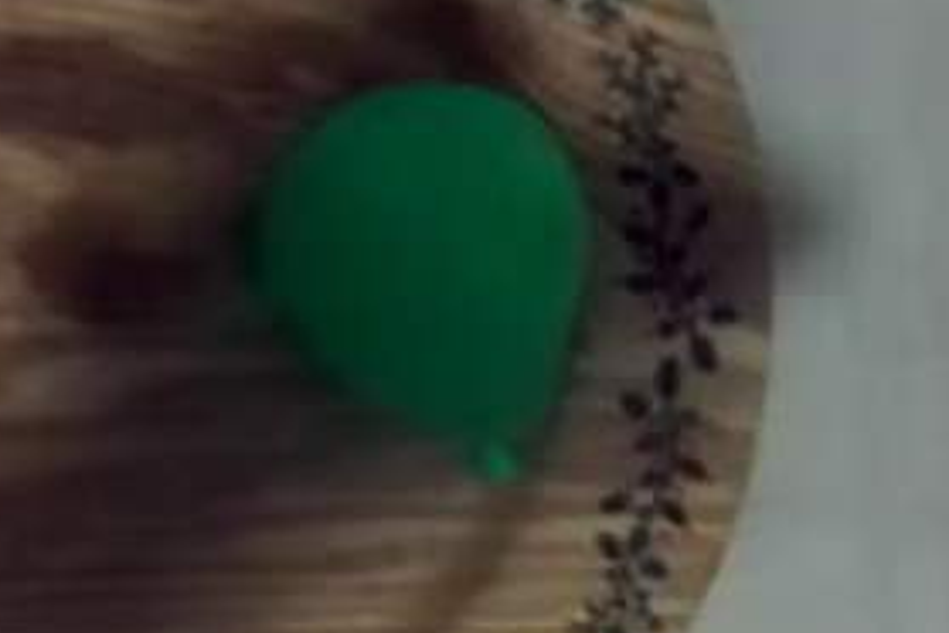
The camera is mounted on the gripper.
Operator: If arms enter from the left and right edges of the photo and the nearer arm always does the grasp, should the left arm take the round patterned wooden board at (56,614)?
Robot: yes
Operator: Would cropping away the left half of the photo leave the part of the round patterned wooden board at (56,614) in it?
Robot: no
